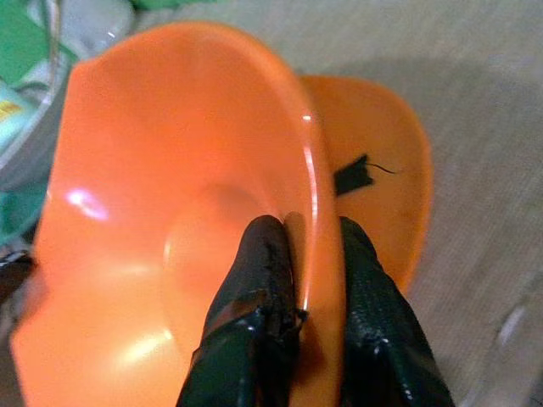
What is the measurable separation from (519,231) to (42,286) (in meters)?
0.23

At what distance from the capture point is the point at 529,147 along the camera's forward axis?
14.2 cm

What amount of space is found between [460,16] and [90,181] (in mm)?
213

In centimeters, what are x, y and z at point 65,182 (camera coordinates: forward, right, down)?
(18.1, -10.8, -1.0)

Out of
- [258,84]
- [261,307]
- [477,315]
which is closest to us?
[261,307]

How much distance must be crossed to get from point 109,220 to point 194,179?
62mm

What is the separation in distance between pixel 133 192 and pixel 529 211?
0.17 m

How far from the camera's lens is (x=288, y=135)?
0.08m

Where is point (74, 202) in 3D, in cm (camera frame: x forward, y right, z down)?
(18.4, -10.5, 0.1)

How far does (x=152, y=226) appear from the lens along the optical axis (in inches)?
7.10

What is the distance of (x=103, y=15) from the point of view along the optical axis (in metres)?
0.45

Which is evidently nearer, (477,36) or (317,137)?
(317,137)

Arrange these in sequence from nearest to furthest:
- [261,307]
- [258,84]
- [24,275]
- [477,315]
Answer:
[261,307] → [258,84] → [477,315] → [24,275]

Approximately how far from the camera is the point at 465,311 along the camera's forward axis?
13.1cm

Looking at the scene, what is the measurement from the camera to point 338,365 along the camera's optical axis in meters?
0.06

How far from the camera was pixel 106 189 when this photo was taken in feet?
0.59

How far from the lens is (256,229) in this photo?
85mm

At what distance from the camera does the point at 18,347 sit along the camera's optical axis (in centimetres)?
18.1

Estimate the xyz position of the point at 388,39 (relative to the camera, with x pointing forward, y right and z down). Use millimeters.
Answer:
(207, 70, -97)

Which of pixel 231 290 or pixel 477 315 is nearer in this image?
pixel 231 290

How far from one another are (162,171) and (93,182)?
0.04 metres

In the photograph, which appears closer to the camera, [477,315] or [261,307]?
[261,307]

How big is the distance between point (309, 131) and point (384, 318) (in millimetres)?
40
